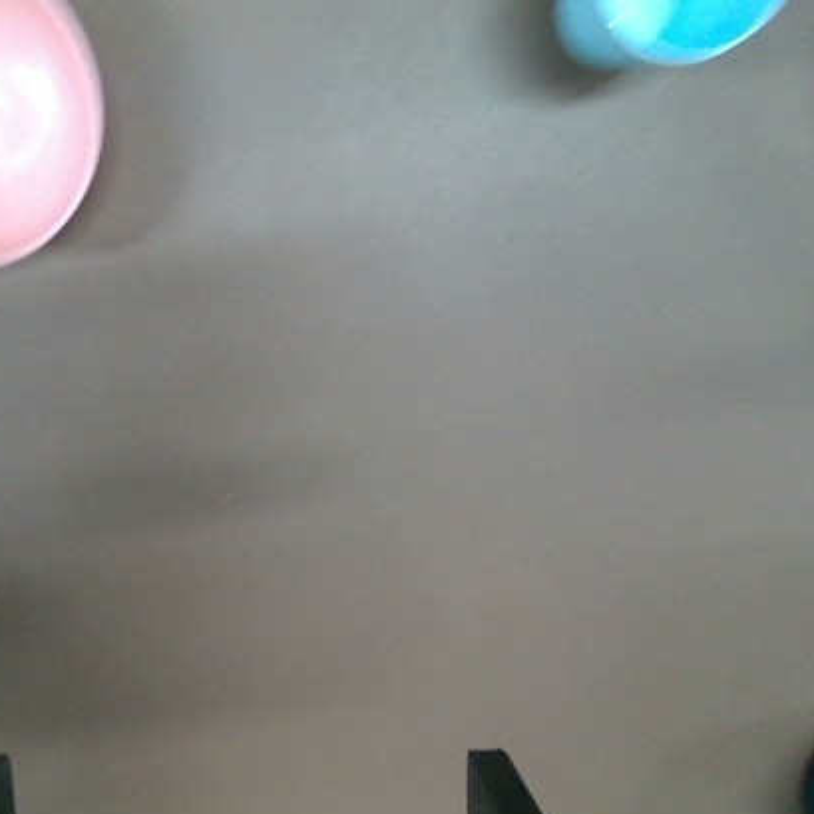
Query: State whether the light-blue cup at (606, 34) appears left or right of the gripper. Reply in plain English.
Result: In the photo, the light-blue cup at (606, 34) is found to the right of the gripper.
Query: Give the along-axis distance from the fingertip plane to the light-blue cup at (606, 34). Reply in plain English.
Result: The fingertips would draw even with the light-blue cup at (606, 34) after a forward move of 0.188 metres.
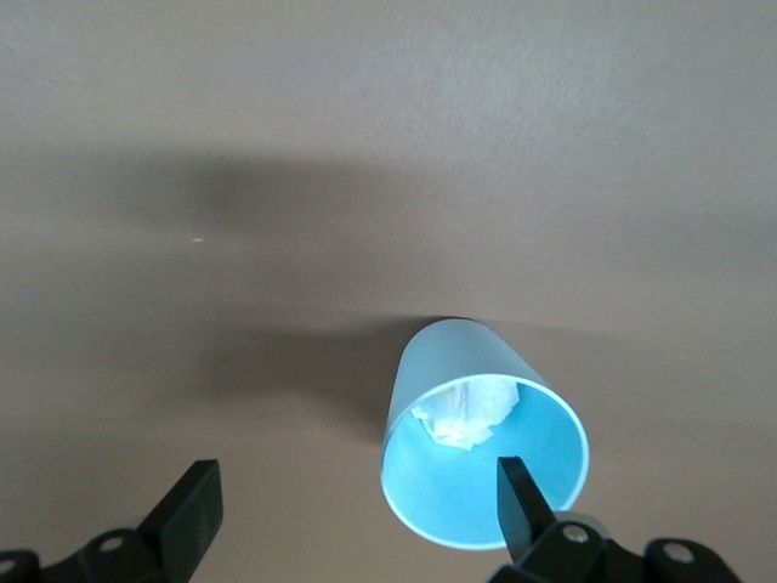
Query: State whether the light-blue cup at (438, 486) appears left or right of the gripper. Reply in plain English.
Result: In the photo, the light-blue cup at (438, 486) is found to the right of the gripper.
Query: Give the along-axis distance from the fingertip plane to the light-blue cup at (438, 486). Reply in plain English.
Result: The fingertips would draw even with the light-blue cup at (438, 486) after a forward move of 0.039 metres.
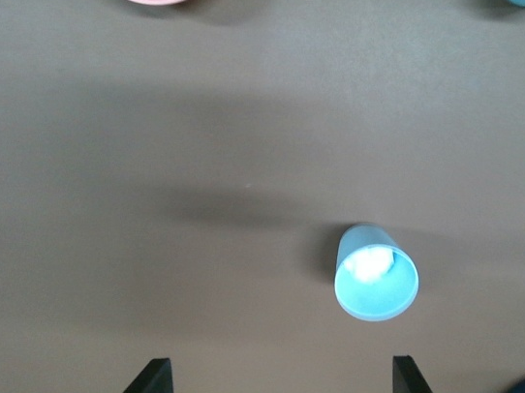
Query: State whether the light-blue cup at (376, 298) appears left or right of the gripper. Reply in plain English.
Result: In the photo, the light-blue cup at (376, 298) is found to the right of the gripper.
Query: Give the along-axis distance from the fingertip plane to the light-blue cup at (376, 298). Reply in plain English.
Result: The fingertips would draw even with the light-blue cup at (376, 298) after a forward move of 0.216 metres.
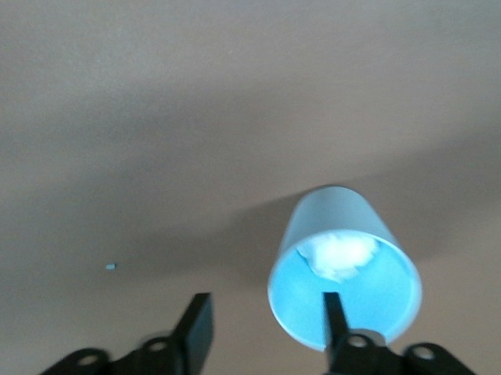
Query: State whether the light-blue cup at (333, 230) appears left or right of the gripper. Reply in plain English.
Result: In the photo, the light-blue cup at (333, 230) is found to the right of the gripper.
Query: Give the along-axis distance from the fingertip plane to the light-blue cup at (333, 230). Reply in plain English.
Result: The fingertips would draw even with the light-blue cup at (333, 230) after a forward move of 0.016 metres.
